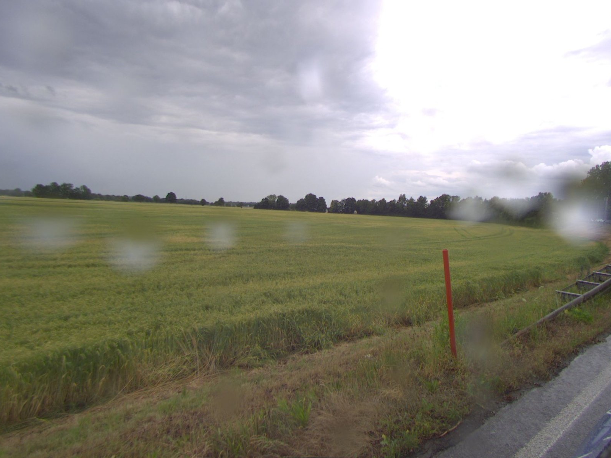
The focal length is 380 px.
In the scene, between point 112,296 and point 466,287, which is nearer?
point 112,296

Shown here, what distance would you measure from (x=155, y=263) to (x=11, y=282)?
5.69m

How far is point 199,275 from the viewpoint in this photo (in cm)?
1192

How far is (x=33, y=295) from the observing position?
8756 millimetres

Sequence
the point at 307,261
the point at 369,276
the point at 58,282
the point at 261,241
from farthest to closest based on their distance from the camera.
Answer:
the point at 261,241
the point at 307,261
the point at 369,276
the point at 58,282

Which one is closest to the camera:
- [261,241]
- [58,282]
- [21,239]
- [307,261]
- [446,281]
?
[58,282]

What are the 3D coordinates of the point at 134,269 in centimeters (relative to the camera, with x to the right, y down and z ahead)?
(-571, 130, 1287)

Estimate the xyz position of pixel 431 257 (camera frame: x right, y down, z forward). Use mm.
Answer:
(7004, 1532, 20878)

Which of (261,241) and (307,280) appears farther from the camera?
(261,241)

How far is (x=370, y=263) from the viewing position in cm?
1705

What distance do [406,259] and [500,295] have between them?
7.12m

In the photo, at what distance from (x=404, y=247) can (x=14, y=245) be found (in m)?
22.9

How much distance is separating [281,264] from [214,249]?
22.6 feet

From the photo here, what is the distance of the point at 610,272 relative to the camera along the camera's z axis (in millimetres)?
8431

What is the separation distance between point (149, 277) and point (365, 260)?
1028 centimetres

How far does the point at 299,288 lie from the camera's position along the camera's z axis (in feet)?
36.1

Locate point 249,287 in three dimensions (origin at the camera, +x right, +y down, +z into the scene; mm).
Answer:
(-1543, 1586, 10636)

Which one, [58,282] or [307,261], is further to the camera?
[307,261]

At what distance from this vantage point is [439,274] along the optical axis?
14.1 metres

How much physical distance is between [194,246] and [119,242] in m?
4.36

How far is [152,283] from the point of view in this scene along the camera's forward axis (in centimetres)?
1072

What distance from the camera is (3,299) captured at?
8.52 m

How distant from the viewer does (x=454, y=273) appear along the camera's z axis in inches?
550
